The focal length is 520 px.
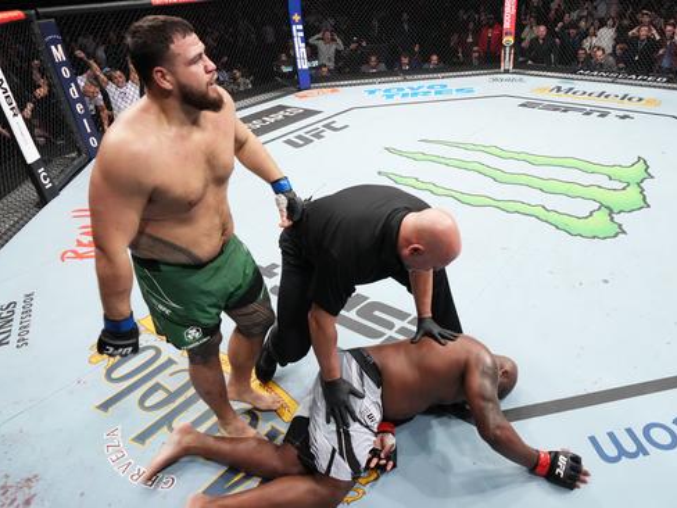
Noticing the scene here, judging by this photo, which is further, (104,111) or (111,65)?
(111,65)

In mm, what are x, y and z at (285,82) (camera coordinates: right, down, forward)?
(-743, -2385, 7262)

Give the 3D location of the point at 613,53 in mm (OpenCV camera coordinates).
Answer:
(3590, -2613, 6823)

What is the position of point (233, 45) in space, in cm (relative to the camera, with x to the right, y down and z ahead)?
(-153, -305, 762)

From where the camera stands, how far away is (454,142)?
184 inches

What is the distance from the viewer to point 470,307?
104 inches

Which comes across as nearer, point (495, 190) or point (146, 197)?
point (146, 197)

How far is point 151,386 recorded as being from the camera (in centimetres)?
228

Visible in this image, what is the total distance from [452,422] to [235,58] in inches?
272

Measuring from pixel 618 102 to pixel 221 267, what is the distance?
5.34 metres

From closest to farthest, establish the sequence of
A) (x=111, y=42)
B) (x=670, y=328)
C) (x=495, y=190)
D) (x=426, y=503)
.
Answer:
(x=426, y=503) → (x=670, y=328) → (x=495, y=190) → (x=111, y=42)

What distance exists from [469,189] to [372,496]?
254cm

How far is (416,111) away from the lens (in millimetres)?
5614

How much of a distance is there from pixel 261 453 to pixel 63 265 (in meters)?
2.14

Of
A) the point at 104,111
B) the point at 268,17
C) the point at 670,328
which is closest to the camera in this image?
the point at 670,328

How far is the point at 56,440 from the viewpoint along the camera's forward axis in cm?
204

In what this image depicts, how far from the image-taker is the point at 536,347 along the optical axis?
7.76 feet

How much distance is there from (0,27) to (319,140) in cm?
264

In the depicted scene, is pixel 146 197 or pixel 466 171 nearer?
pixel 146 197

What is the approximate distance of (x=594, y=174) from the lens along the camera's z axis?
3928 millimetres

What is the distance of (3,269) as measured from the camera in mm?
3264

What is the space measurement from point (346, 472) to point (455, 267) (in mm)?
1616

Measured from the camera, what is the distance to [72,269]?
3.20 meters
